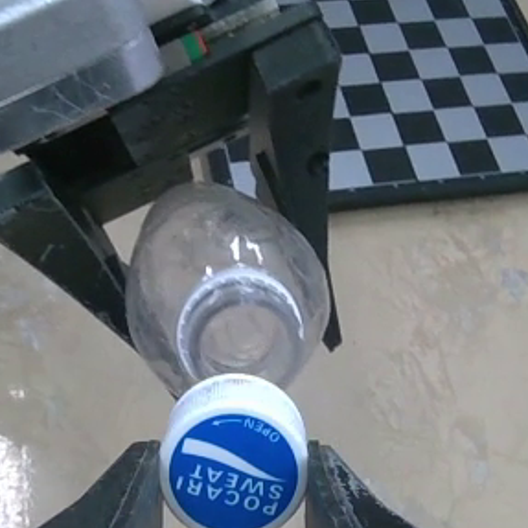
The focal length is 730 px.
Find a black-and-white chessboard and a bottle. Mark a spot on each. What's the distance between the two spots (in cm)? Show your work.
Black-and-white chessboard: at (451, 107), depth: about 59.9 cm
Bottle: at (225, 282), depth: about 17.6 cm
Gap in the image plane: about 26.6 cm
Depth gap = 59.9 - 17.6 = 42.3 cm
Total distance = sqrt(gap in the image plane^2 + depth gap^2) = sqrt(26.6^2 + 42.3^2) = 50.0 cm
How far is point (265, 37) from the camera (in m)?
0.180
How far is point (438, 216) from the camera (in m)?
0.573
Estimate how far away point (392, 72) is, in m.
0.613
